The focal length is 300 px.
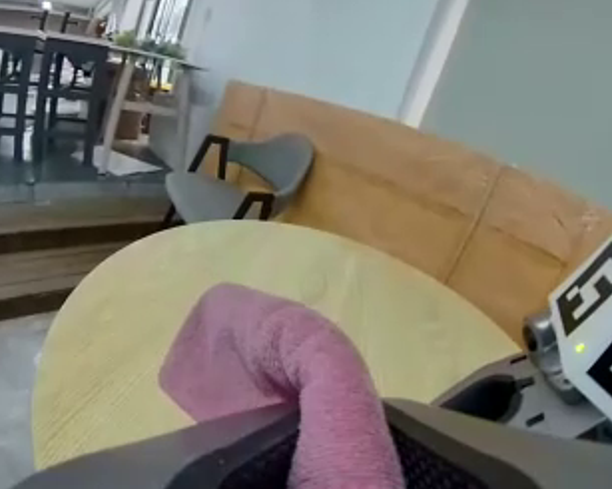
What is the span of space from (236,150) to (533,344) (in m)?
1.46

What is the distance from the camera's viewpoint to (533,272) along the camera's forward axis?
2.467 feet

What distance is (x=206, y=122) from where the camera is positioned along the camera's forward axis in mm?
1809

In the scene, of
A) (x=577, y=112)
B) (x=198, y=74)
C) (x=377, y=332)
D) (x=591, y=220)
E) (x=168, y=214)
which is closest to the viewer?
(x=377, y=332)

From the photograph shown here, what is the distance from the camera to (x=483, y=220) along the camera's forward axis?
85.2cm

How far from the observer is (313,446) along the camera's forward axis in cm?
6.9

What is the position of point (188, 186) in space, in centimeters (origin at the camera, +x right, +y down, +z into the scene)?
(-51.4, -25.0, 127.2)

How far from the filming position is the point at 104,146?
1.65 metres

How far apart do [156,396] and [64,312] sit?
121 mm

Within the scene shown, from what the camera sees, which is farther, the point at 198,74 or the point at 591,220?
the point at 198,74

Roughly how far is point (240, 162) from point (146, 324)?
4.332 ft

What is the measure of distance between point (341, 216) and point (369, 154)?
27.5 centimetres

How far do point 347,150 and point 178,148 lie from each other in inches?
51.63

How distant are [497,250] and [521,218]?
12.5 centimetres

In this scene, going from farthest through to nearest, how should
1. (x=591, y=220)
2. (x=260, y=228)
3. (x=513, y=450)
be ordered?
(x=591, y=220) > (x=260, y=228) > (x=513, y=450)

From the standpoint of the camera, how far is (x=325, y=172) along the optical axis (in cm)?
126.1

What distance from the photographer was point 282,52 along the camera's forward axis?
4.880 feet

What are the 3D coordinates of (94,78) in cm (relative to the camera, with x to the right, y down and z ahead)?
(-133.8, -102.0, 156.6)

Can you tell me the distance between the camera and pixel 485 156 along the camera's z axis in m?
0.84

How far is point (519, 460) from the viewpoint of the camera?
4.9 cm

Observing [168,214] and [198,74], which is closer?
[168,214]

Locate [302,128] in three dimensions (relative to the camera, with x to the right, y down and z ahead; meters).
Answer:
(-0.024, -0.533, 1.337)

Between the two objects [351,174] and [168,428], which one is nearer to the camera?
[168,428]
